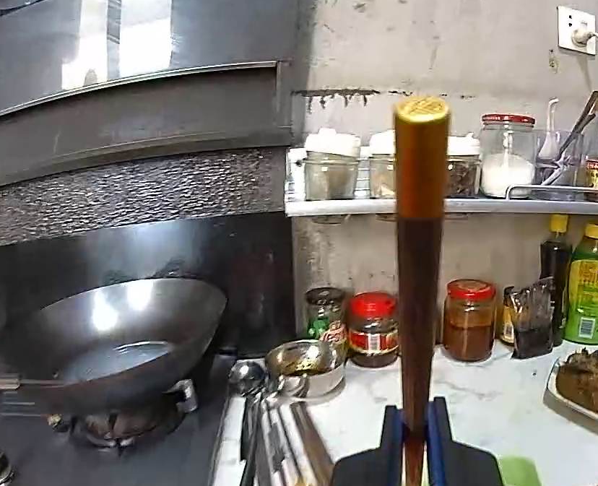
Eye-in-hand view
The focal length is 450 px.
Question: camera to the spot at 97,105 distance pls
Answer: Along the camera's viewing axis, the spot at 97,105 is 26.6 in out.

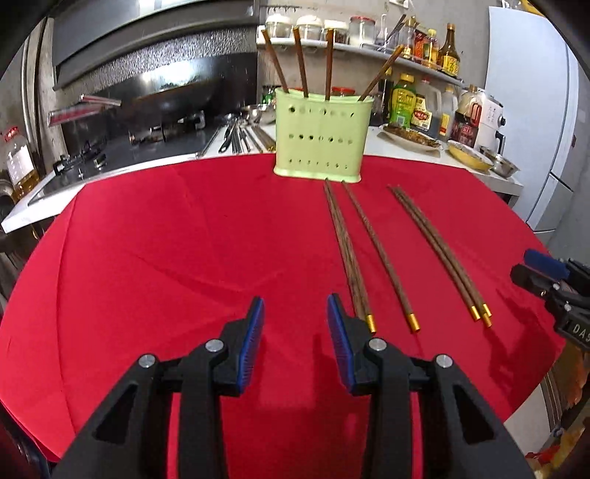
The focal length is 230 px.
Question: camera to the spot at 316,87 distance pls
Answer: Along the camera's viewing axis, the spot at 316,87 is 26.7 in out.

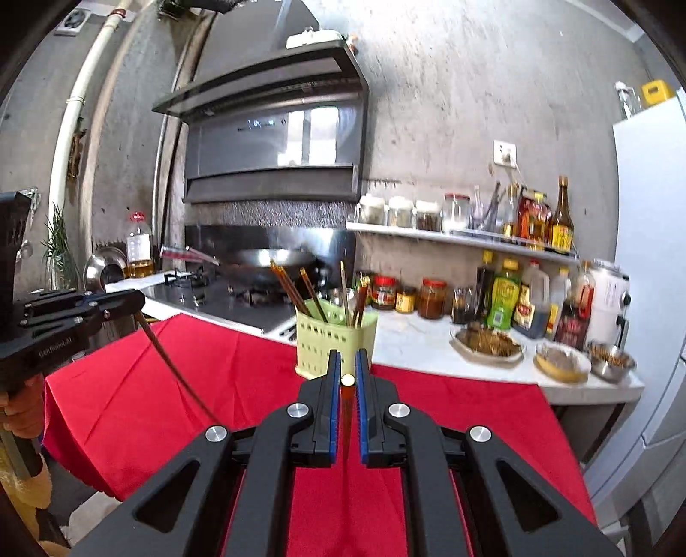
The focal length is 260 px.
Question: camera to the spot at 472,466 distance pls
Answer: Along the camera's viewing axis, the spot at 472,466 is 1.9 in out.

